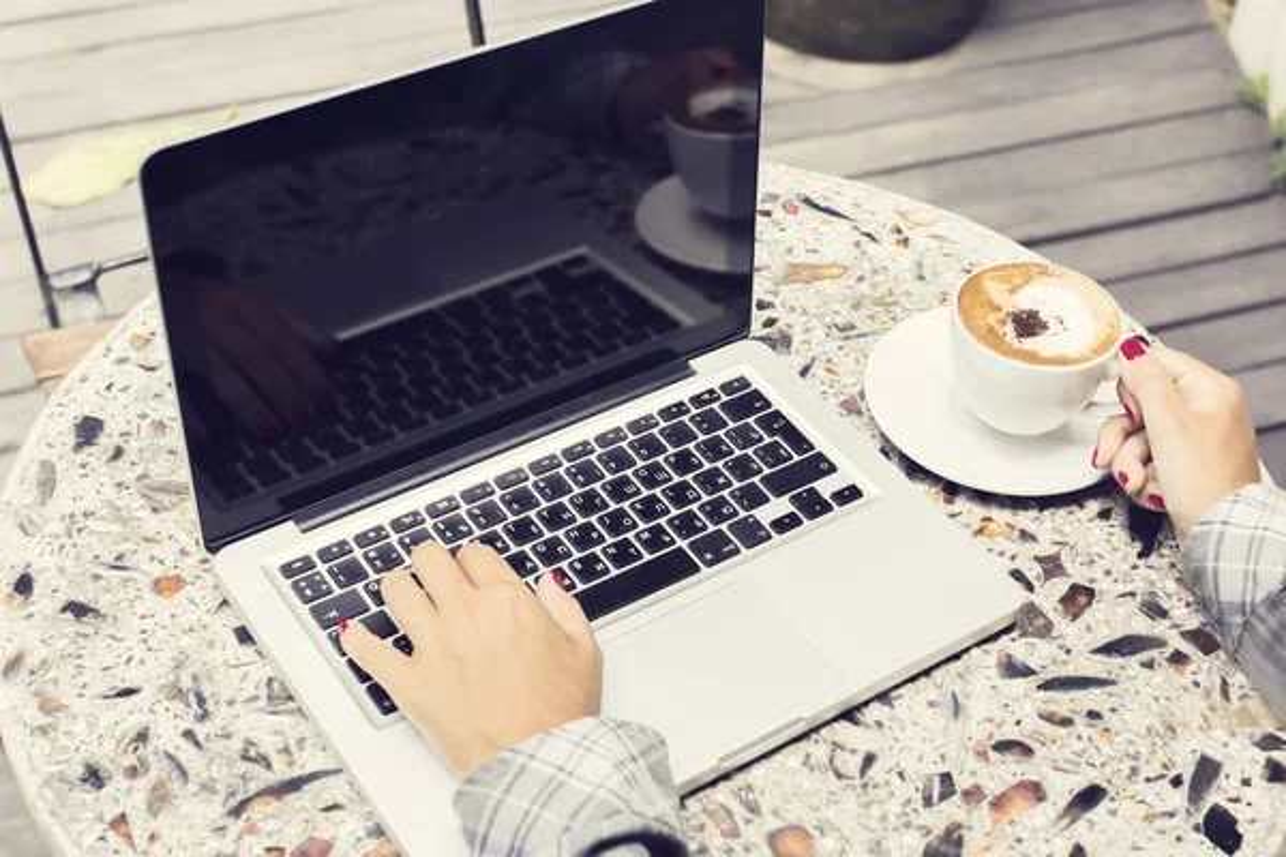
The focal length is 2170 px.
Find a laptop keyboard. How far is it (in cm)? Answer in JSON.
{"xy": [596, 515], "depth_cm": 109.4}
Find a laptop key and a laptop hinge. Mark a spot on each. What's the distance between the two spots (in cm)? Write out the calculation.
Laptop key: at (637, 583), depth ≈ 106.9 cm
Laptop hinge: at (489, 446), depth ≈ 113.1 cm
Gap in the image plane ≈ 10.2 cm
Depth gap = 113.1 - 106.9 = 6.2 cm
Straight-line distance = sqrt(gap in the image plane^2 + depth gap^2) = sqrt(10.2^2 + 6.2^2) = 11.9 cm
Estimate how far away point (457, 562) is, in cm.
106.9
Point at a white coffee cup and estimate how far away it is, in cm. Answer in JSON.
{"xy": [1027, 382], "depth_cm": 110.0}
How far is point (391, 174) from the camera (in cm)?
101.5
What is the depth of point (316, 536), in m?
1.084
